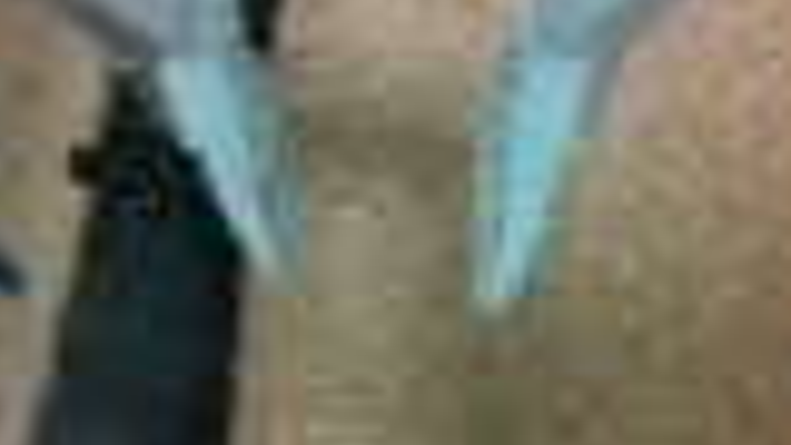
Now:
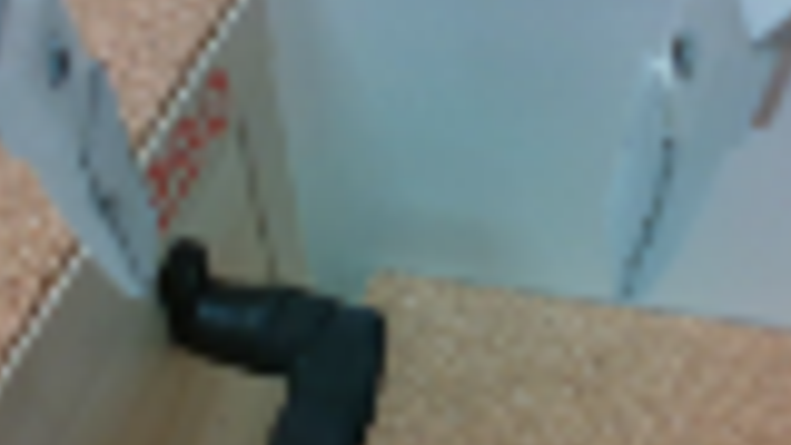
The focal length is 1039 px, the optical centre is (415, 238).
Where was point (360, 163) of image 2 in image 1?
out of view
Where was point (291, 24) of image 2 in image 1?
out of view
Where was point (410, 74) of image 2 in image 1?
out of view
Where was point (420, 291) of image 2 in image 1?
out of view
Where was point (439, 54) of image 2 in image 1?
out of view
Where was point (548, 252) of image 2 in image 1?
out of view
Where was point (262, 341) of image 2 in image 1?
out of view
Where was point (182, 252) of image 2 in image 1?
out of view
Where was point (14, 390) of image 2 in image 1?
out of view
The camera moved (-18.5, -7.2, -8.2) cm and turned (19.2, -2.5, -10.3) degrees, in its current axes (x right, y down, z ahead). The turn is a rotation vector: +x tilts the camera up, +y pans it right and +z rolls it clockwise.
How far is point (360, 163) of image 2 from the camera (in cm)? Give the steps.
Same point in image 1: out of view, so can't triangulate
Depth by eye ≈ 54.9 cm
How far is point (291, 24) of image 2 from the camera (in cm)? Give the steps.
Same point in image 1: out of view, so can't triangulate
Depth by eye ≈ 50.7 cm
